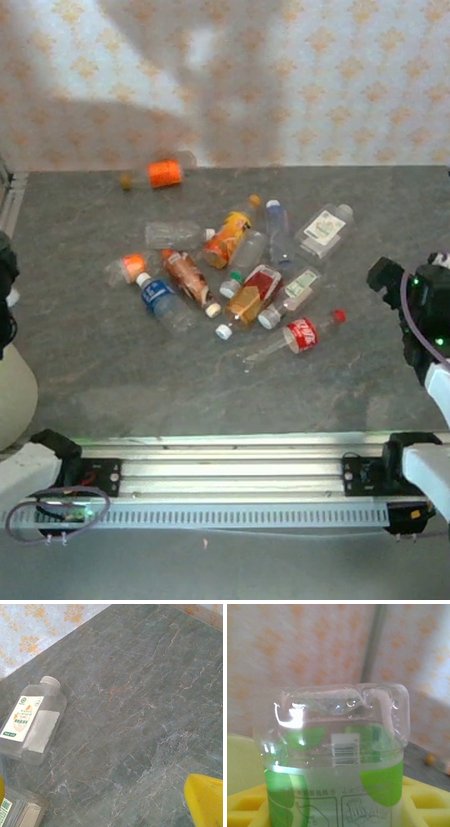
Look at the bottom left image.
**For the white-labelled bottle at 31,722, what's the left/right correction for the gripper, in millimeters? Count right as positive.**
-101

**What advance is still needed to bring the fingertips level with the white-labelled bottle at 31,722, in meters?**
0.19

